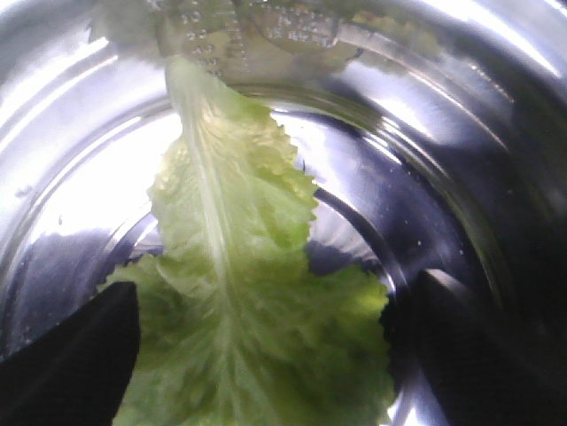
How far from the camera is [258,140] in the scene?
0.134m

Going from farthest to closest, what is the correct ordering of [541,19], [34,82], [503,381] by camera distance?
[34,82] → [541,19] → [503,381]

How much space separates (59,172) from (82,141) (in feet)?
0.039

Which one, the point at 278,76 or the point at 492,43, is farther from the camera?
the point at 278,76

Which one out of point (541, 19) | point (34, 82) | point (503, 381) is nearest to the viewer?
point (503, 381)

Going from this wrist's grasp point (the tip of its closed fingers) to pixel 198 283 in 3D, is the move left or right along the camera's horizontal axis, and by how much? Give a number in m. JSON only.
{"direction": "left", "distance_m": 0.022}

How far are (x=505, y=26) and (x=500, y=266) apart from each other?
0.216 feet

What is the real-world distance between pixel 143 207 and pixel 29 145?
0.036 meters

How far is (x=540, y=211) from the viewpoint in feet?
0.367

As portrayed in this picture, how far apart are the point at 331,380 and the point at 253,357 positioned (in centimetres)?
2.8

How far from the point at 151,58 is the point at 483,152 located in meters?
0.098

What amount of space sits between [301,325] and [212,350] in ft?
0.099

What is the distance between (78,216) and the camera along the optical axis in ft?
0.450

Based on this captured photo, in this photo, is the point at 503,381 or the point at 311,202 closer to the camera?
the point at 503,381

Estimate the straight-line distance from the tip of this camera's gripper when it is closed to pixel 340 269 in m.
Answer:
0.033

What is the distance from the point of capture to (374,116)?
148mm

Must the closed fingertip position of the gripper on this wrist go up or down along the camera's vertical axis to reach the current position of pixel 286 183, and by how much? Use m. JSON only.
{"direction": "up", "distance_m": 0.033}

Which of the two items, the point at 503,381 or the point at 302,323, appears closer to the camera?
the point at 503,381

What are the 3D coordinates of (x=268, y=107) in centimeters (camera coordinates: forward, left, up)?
(14.4, 0.1, 2.9)

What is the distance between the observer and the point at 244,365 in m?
0.122

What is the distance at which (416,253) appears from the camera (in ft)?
0.449

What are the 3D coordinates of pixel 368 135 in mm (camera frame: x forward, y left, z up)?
(147, -32, 20)

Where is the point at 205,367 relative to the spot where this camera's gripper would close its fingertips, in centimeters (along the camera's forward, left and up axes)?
(1.5, 2.1, -2.3)

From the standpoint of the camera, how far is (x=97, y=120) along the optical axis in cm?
13.4

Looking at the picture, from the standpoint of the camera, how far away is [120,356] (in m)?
0.106

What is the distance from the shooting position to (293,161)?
137 mm

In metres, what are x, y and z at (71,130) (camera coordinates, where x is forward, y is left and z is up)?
(0.131, 0.060, 0.019)
